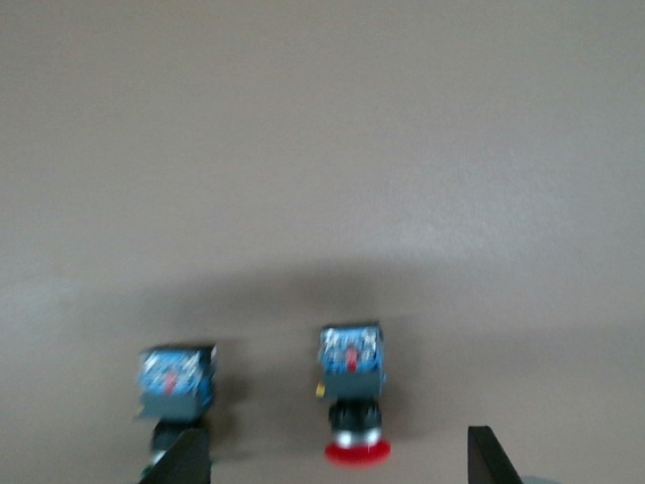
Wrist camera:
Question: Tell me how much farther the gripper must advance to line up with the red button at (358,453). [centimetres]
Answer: 8.4 centimetres

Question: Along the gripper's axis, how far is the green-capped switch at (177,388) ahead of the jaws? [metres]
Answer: 0.088 metres

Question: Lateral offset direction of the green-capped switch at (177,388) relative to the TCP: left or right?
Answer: left

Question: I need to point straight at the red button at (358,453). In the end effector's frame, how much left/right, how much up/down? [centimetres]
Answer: right by 0.6 centimetres; down by 5.4 centimetres

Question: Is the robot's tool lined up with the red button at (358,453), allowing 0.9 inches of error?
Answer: no

